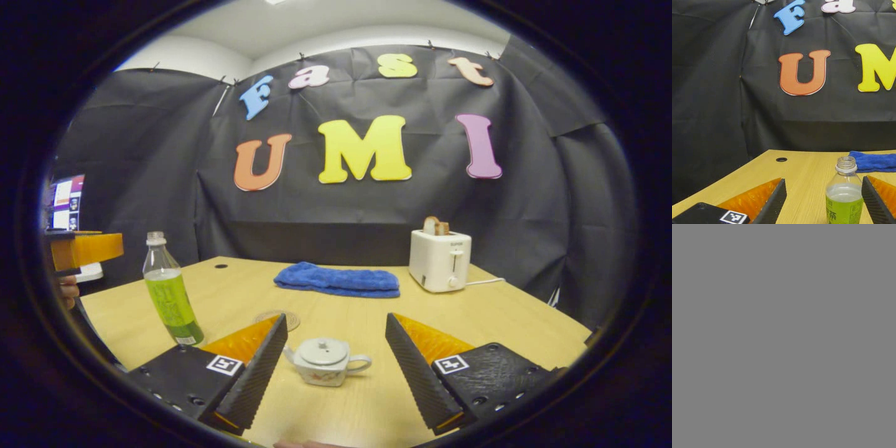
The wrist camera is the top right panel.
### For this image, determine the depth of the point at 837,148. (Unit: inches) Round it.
28 in

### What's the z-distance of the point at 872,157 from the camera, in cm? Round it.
46 cm

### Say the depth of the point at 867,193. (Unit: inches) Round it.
4 in

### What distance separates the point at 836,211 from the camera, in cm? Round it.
16 cm

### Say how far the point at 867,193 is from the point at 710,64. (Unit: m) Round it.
0.87 m

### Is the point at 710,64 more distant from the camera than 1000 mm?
no

